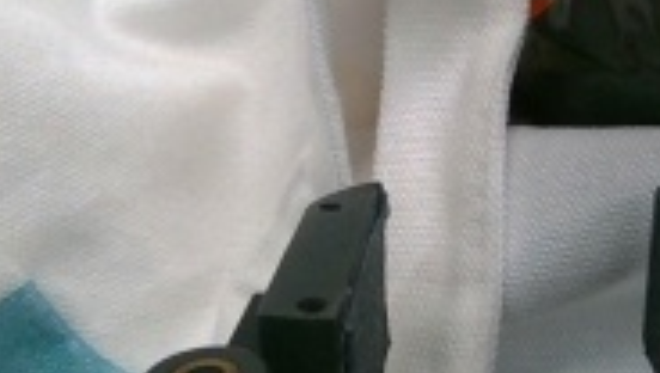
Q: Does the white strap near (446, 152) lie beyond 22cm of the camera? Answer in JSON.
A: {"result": false}
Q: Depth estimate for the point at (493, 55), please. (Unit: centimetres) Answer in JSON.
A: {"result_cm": 10.4}
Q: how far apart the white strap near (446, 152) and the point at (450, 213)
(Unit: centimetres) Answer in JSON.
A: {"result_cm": 0.9}
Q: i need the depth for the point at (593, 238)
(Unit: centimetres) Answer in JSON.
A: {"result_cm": 10.5}
